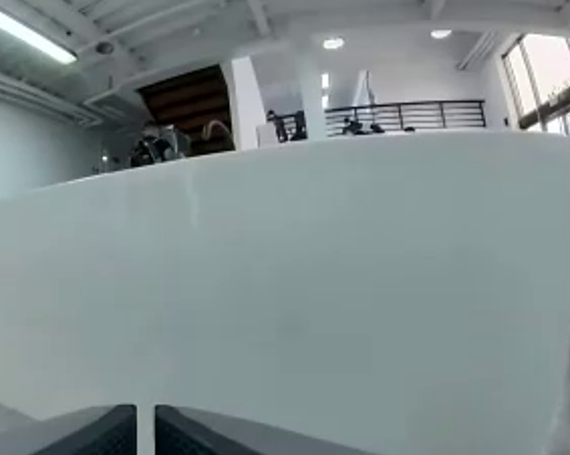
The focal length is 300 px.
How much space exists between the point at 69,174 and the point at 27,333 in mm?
4143

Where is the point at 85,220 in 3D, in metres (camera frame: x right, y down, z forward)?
(-0.325, -0.016, 0.431)

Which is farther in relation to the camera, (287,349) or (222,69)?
(222,69)

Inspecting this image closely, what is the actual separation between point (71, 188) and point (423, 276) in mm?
552

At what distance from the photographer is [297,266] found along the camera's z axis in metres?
0.409

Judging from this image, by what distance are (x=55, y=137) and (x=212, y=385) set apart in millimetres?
4453

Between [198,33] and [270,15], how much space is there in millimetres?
806

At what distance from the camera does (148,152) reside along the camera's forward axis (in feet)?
7.673

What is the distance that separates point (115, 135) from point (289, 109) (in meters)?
4.857

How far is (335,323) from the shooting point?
405mm

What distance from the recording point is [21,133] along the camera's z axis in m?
2.728

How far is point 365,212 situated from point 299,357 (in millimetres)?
204

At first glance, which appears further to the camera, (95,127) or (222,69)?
(95,127)

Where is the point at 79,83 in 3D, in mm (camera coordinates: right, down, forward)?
(-2459, -1977, 3116)

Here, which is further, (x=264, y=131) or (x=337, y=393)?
(x=264, y=131)

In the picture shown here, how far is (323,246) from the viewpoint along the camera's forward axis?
0.407 m

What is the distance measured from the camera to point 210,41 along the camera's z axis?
3.158m

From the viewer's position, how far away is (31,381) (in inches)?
17.32

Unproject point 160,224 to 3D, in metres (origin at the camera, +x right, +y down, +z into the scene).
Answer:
(-0.180, -0.006, 0.422)

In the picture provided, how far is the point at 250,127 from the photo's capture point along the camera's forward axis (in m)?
4.114

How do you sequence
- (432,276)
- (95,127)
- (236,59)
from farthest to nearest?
(95,127) > (236,59) > (432,276)

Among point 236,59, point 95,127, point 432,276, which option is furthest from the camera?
point 95,127

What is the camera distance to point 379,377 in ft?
1.312
